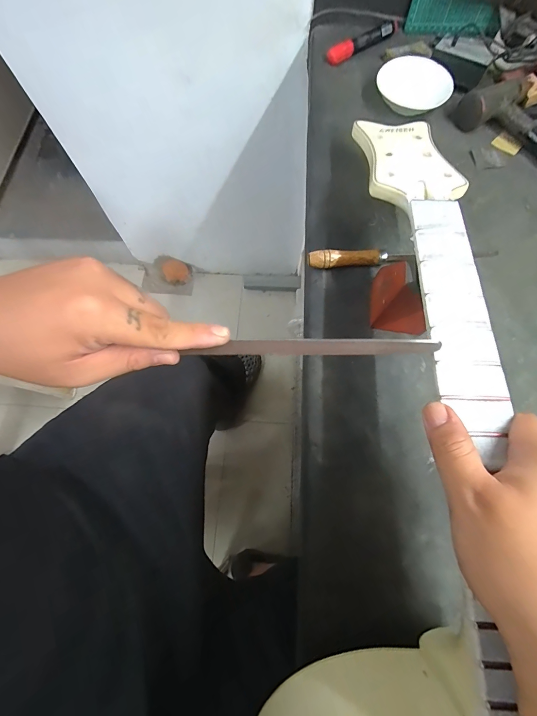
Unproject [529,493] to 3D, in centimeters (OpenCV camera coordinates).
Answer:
(13.4, 7.0, 15.7)

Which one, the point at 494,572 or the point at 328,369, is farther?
the point at 328,369

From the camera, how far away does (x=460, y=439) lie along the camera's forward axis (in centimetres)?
18.7

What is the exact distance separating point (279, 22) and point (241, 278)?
2.470ft

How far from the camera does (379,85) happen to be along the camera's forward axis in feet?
1.433

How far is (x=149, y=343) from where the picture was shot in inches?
8.03

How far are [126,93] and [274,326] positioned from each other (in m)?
0.760

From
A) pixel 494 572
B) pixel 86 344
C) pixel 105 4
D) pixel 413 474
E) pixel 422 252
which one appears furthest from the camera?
pixel 105 4

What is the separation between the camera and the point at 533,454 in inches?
6.91

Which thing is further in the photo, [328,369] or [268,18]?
[268,18]

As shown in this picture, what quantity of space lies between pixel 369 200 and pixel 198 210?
2.362ft

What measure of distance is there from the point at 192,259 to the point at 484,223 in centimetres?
96.7

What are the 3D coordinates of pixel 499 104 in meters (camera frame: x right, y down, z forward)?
(0.315, -0.345, 0.416)

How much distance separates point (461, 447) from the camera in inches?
7.24

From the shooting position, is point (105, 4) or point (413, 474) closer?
point (413, 474)

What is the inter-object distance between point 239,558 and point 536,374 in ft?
2.807

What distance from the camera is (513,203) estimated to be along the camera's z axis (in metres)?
0.401

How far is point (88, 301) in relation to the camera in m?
0.178

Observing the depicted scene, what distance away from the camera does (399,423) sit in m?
0.316

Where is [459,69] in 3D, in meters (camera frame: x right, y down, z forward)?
(0.277, -0.419, 0.444)

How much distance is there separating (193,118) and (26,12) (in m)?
0.432

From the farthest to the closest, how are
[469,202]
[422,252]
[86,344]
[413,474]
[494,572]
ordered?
[469,202] > [413,474] > [422,252] > [86,344] > [494,572]

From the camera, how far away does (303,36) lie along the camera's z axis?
0.526 meters
